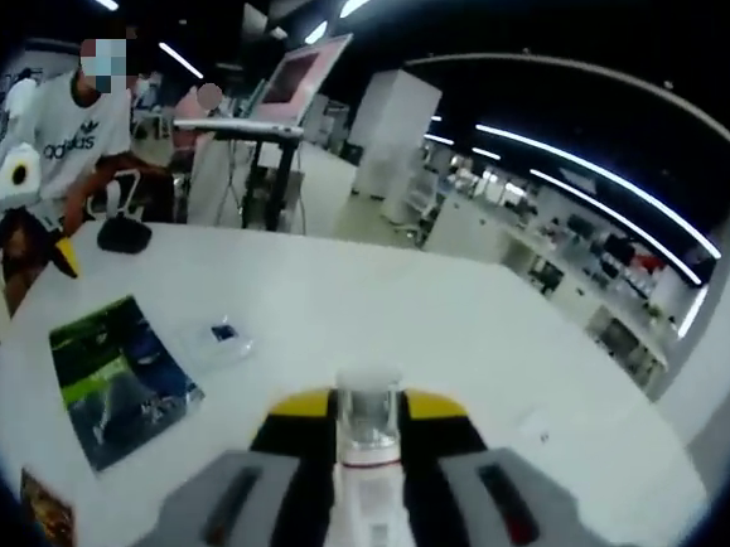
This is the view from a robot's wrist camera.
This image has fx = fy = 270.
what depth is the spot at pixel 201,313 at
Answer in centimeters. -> about 23.6 centimeters
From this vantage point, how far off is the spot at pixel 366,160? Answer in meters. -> about 3.901 meters
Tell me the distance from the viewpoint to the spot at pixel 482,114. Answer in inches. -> about 150.9 inches
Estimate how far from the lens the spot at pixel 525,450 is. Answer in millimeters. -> about 198 millimeters
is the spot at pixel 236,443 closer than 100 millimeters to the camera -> no
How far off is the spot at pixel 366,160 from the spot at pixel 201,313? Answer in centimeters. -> about 409.3 centimeters
